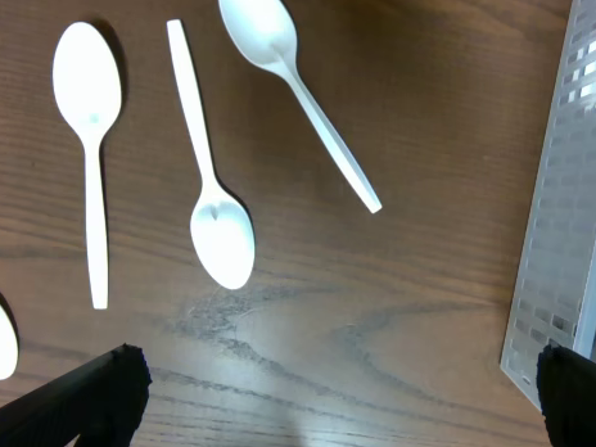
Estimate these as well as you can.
[request] Estimate depth: the spot at (x=216, y=141). Give it in cm.
[reply] roughly 26.6 cm
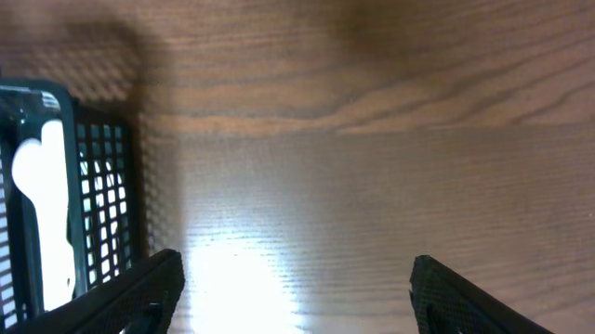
[request] Estimate depth: the spot at (x=498, y=122). Give it in cm.
[reply] roughly 24.7 cm
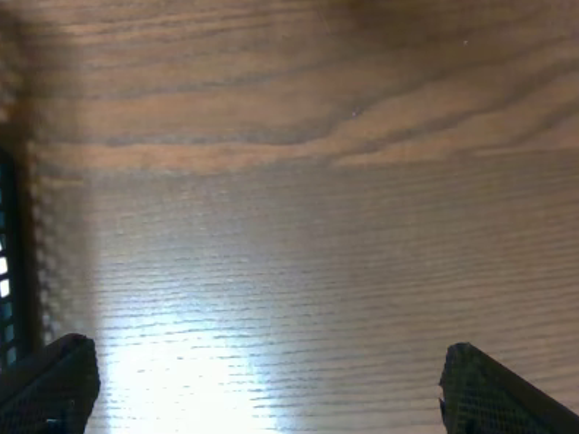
[request] Estimate depth: the spot at (x=369, y=358). Give it in cm.
[reply] roughly 26.9 cm
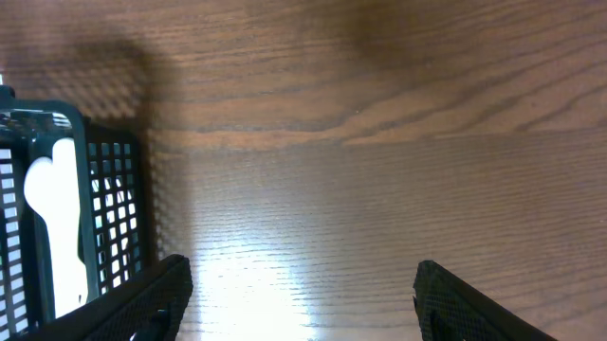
[request] Estimate depth: the spot at (x=357, y=307). Give it in cm.
[reply] roughly 27.0 cm
